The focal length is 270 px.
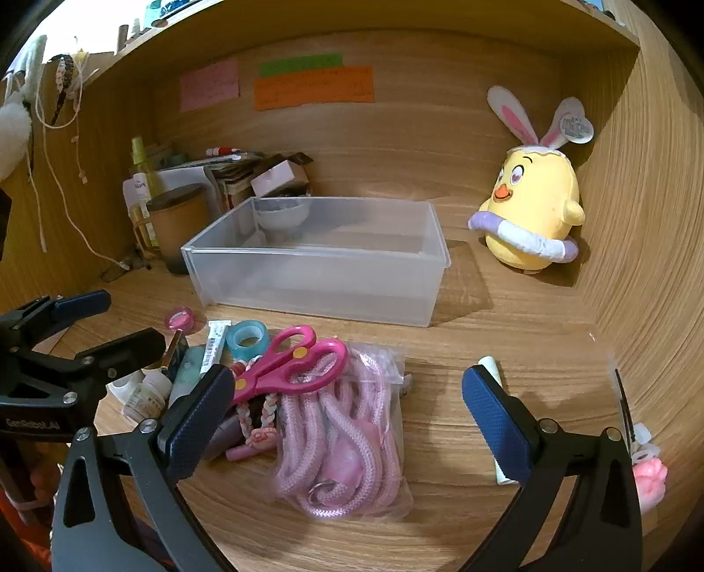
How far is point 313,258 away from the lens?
22.6 cm

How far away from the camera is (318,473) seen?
124 millimetres

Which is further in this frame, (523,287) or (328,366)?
(523,287)

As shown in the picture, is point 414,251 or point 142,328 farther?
point 414,251

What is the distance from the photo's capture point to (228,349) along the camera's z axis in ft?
0.76

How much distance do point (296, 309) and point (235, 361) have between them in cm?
8.2

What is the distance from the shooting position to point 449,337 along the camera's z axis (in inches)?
9.42

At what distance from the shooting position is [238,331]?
9.19 inches

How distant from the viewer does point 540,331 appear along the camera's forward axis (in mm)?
236

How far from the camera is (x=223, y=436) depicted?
0.14 m

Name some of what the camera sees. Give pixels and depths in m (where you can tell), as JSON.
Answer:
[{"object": "bagged pink rope", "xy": [348, 431]}, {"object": "white pen", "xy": [489, 364]}, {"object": "clear plastic bin", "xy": [317, 273]}, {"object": "yellow plush chick", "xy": [535, 220], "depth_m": 0.256}]

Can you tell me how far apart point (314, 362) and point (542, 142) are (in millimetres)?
396

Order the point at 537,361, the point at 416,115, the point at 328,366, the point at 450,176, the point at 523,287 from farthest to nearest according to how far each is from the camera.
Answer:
the point at 450,176
the point at 416,115
the point at 523,287
the point at 537,361
the point at 328,366

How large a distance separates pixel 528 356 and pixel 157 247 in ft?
1.74

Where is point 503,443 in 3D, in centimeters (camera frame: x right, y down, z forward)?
(5.0, 4.8, 6.6)

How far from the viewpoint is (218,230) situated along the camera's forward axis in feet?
0.96

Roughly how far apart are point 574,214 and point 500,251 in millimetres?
122

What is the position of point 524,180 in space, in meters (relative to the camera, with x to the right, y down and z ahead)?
(0.217, -0.137, 0.260)
